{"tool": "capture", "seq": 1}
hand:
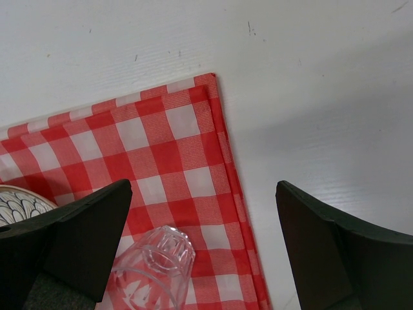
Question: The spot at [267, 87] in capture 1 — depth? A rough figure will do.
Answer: 239 millimeters

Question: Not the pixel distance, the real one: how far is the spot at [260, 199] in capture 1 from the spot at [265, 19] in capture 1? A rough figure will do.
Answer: 173 millimeters

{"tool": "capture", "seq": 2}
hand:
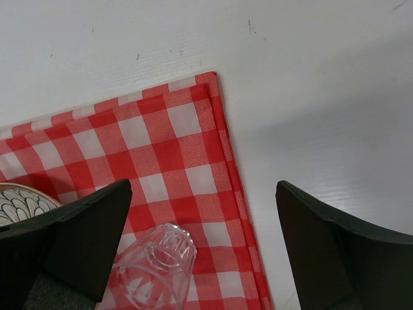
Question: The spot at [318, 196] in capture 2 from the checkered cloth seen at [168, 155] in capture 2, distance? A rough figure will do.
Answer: 158 millimeters

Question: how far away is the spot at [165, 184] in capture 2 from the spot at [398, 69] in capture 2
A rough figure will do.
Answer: 244 millimeters

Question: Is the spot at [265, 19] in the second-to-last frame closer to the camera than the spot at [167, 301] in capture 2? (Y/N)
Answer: Y

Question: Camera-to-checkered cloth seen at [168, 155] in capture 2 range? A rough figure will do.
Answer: 266 millimeters

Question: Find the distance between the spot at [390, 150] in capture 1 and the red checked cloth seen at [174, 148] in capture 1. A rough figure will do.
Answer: 205 millimeters

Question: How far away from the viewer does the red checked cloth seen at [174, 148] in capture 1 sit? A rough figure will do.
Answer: 259 millimeters

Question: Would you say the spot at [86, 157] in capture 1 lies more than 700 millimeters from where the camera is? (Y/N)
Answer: N

